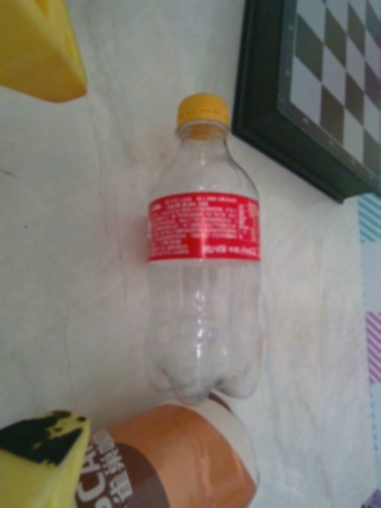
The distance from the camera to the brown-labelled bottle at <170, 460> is 12.4 cm.
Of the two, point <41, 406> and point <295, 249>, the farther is point <295, 249>.
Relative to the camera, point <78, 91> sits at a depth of 8.9 cm.
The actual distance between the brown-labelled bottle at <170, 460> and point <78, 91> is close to 13.6 cm.
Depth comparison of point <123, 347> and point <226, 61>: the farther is point <226, 61>.
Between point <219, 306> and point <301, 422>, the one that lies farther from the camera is point <301, 422>.
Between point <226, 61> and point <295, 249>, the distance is 16.9 cm.
